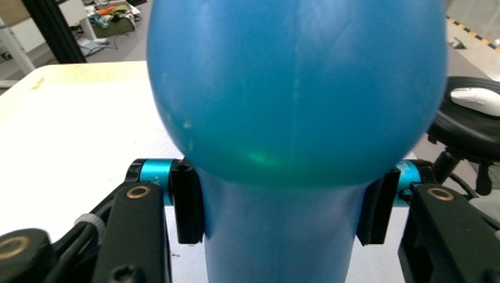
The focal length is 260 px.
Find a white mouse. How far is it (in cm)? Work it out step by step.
Position in the image: (477, 98)
Endpoints: (473, 108), (480, 88)
Size in pixels = √((480 − 473)² + (108 − 88)²) = 21 px
Real size ≈ 5.0 cm
Depth = focal length × real size / size in pixels = 260 × 5.0 / 21 = 61.9 cm
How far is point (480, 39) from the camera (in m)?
1.943
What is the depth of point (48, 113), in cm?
34.9
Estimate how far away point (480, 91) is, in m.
0.576
